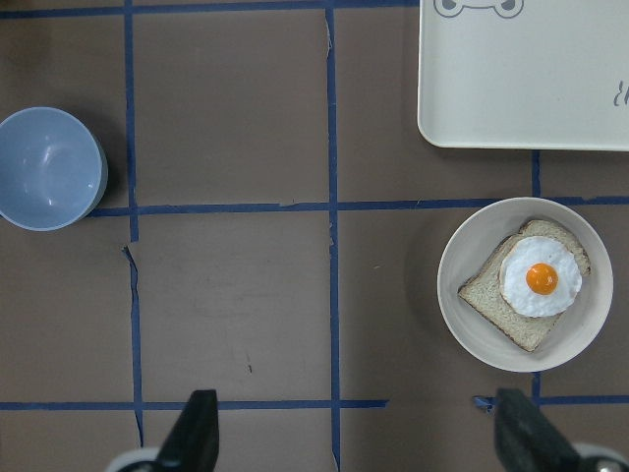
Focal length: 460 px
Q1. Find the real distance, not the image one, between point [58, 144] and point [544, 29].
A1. Around 58.6 cm

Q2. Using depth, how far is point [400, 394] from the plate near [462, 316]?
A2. Around 12.0 cm

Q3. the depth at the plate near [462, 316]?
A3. Around 53.1 cm

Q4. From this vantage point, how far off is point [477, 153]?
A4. Around 53.8 cm

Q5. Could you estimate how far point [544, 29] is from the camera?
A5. Around 53.2 cm

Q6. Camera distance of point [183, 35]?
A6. Around 53.9 cm

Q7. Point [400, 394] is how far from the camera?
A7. Around 54.6 cm

